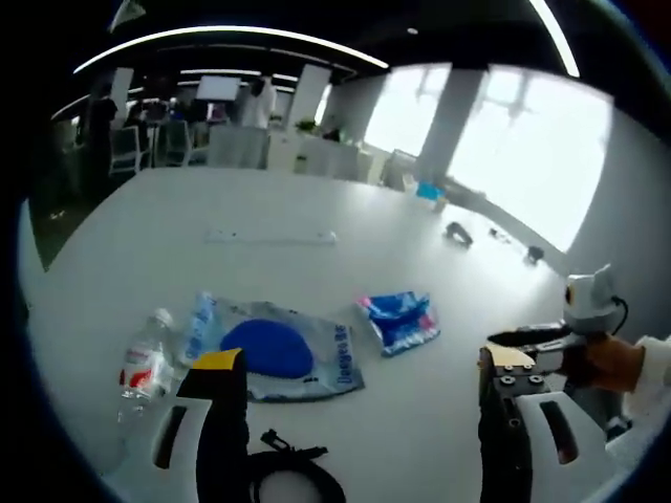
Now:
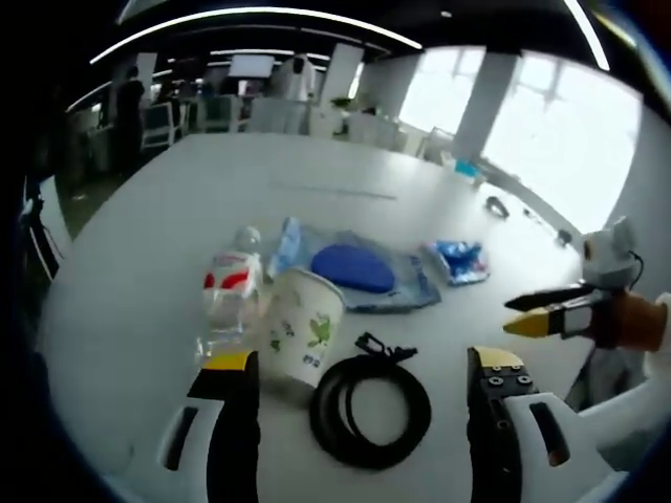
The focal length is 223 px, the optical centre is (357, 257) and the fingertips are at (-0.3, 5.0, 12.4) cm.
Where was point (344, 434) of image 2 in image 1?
out of view
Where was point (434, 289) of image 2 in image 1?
[357, 373]
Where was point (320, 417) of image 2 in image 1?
out of view
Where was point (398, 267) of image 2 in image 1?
[320, 342]
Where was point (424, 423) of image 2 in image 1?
out of view
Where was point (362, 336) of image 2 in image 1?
[267, 433]
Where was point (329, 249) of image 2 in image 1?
[243, 327]
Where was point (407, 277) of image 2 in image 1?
[328, 356]
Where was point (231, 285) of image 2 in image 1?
[136, 384]
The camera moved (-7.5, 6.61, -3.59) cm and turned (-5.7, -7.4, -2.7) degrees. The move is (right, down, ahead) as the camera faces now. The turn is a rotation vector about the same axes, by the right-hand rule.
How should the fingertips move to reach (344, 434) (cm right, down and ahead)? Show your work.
In image 1: out of view, so can't triangulate
Depth: about 13.5 cm
Right of the camera: about -1.0 cm
Down from the camera: about 13.9 cm
From the fingertips = (right, down, depth) - fingertips = (-1.0, 13.9, 13.5) - (-0.3, 5.0, 12.4) = (-0.7, 8.9, 1.1) cm
Is that point where the fingertips would close? no
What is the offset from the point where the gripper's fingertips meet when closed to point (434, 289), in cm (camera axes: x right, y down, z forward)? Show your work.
In image 1: (357, 373)
Lens distortion: too large to triangulate
Depth: about 27.6 cm
Right of the camera: about 10.1 cm
Down from the camera: about 4.1 cm
From the fingertips = (right, down, depth) - fingertips = (10.1, 4.1, 27.6) - (-0.3, 5.0, 12.4) = (10.4, -0.9, 15.2) cm
Is that point where the fingertips would close? no
